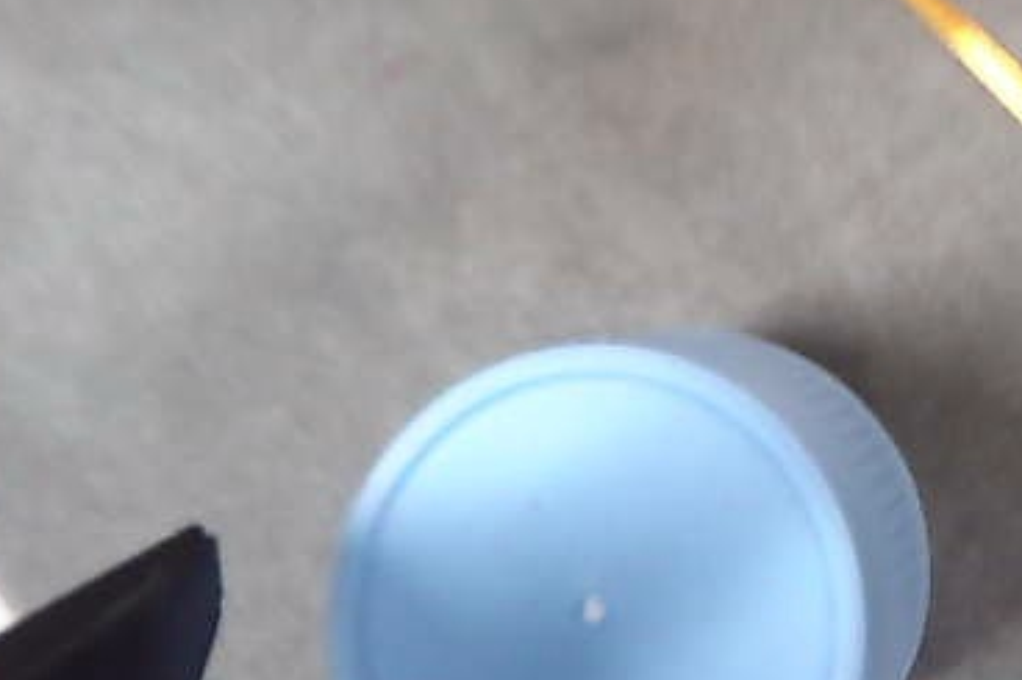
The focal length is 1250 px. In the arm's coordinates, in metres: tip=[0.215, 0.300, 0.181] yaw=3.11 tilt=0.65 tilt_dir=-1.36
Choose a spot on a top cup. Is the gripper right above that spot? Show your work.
Top cup: at (598, 614)
Where the gripper would land: (680, 566)
Error right in the picture: about -0.009 m
Error up in the picture: about -0.005 m
Picture right, in the arm's axes = (cos(yaw), sin(yaw)) = (cos(3.11), sin(3.11)) = (-1.000, 0.032)
Picture up, in the arm's axes = (-sin(yaw), cos(yaw)) = (-0.032, -1.000)
Move = error right * picture right + error up * picture up = -0.009 * (-1.000, 0.032) + (-0.005) * (-0.032, -1.000) = (0.009, 0.005) m
Goal = tip + move = (0.215, 0.300) + (0.009, 0.005) = (0.224, 0.305) m
Distance to move = sqrt(0.009^2 + 0.005^2) = 0.010 m
Lined up (within 0.02 m)? 0.010 < 0.02, so yes
